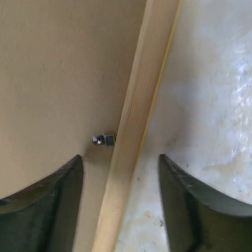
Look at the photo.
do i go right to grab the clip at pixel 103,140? No.
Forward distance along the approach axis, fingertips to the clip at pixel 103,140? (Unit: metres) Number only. 0.012
